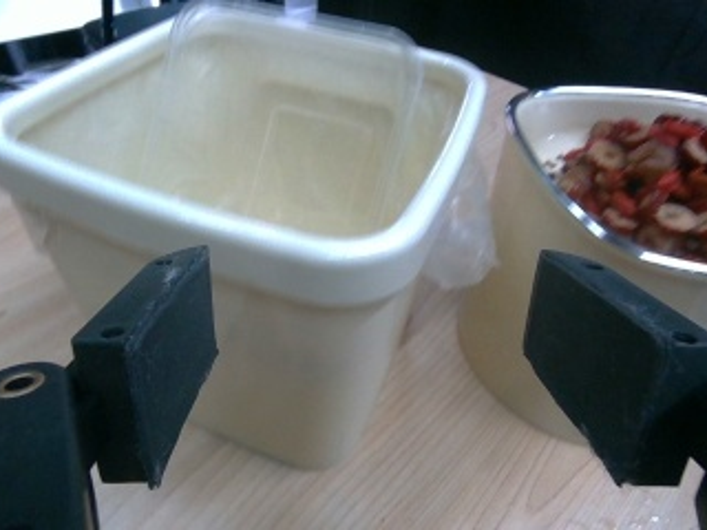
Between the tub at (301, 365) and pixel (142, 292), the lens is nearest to pixel (142, 292).
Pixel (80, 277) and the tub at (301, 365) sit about 94 millimeters from each other.
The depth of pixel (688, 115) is 263 millimeters.
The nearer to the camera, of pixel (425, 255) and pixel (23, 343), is pixel (425, 255).
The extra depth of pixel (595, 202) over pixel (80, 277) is 39 millimeters.
